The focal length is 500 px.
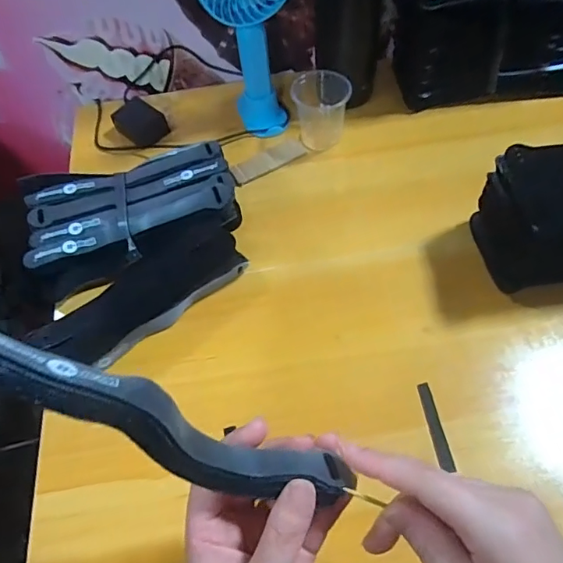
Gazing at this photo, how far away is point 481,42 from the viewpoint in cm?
56.8

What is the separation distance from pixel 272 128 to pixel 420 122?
183mm

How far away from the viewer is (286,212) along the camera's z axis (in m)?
0.536

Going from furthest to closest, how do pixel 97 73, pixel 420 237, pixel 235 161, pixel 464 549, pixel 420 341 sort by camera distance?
1. pixel 97 73
2. pixel 235 161
3. pixel 420 237
4. pixel 420 341
5. pixel 464 549

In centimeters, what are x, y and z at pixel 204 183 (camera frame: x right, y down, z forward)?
(-7.8, -10.0, 50.8)

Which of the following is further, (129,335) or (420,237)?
(420,237)

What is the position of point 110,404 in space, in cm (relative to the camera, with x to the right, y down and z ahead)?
(-7.3, 5.3, 21.3)

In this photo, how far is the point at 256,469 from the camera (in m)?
0.244

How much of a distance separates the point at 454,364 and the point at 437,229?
0.483 ft

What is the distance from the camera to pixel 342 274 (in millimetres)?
476

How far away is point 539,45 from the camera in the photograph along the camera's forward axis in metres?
0.611

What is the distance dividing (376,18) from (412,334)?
383 millimetres

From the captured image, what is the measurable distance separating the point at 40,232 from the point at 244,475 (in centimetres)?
36.5

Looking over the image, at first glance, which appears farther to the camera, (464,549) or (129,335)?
(129,335)

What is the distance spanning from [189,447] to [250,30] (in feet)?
1.563

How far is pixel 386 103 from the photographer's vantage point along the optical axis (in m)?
0.640

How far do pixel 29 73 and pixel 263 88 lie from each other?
1.163ft

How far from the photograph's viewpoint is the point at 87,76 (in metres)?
0.706

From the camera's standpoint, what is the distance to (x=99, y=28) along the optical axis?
645 millimetres

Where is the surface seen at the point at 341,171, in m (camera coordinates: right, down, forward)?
(0.070, -0.127, 0.573)

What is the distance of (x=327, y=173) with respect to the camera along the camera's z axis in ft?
1.868

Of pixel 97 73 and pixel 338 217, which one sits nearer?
pixel 338 217

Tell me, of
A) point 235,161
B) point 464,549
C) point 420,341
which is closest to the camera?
point 464,549
